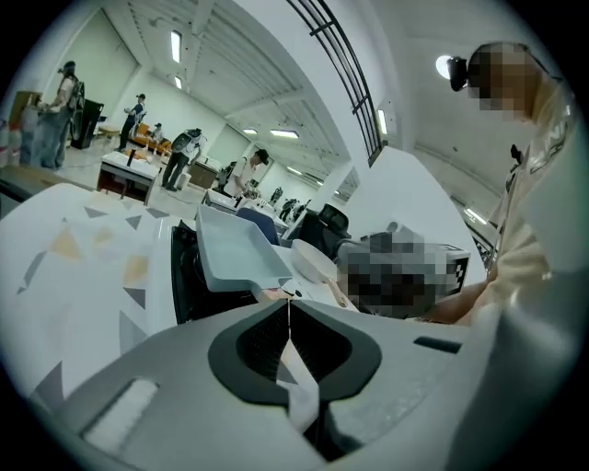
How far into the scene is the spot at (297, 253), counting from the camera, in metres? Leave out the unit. 0.612
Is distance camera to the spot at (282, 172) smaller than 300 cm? no
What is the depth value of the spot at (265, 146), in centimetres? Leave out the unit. 469.4
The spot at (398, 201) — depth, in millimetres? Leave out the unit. 2607
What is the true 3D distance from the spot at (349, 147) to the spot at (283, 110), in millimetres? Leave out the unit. 1759
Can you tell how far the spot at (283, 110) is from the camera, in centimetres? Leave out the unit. 254.7
